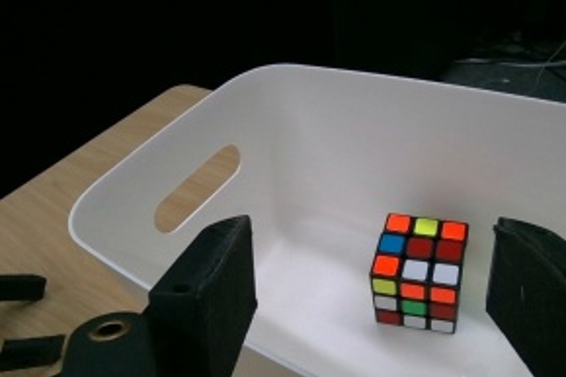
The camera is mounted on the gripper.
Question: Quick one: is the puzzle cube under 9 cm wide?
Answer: yes

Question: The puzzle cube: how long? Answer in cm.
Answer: approximately 7.8 cm

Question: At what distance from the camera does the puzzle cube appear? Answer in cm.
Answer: approximately 27.8 cm

